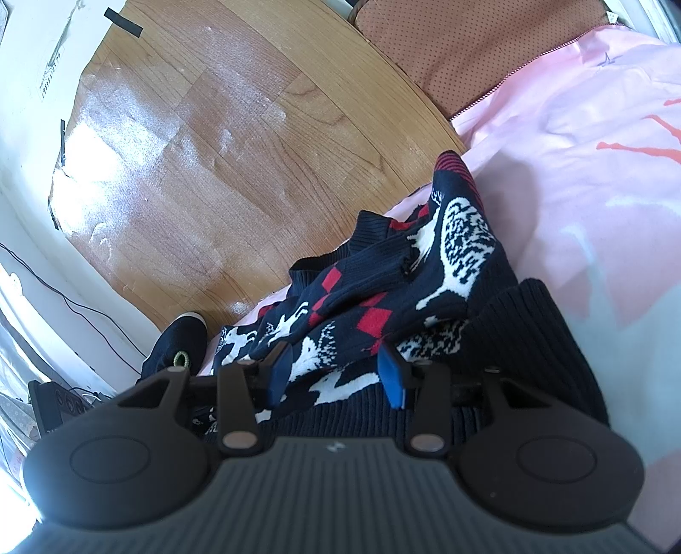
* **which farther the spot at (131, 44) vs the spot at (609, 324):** The spot at (131, 44).
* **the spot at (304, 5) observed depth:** 26.2 centimetres.
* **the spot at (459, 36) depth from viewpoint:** 25.1 centimetres.
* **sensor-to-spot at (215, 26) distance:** 28.8 centimetres.
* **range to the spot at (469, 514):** 3.8 centimetres.
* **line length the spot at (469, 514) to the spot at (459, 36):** 38.1 centimetres.
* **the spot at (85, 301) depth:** 83.0 centimetres.
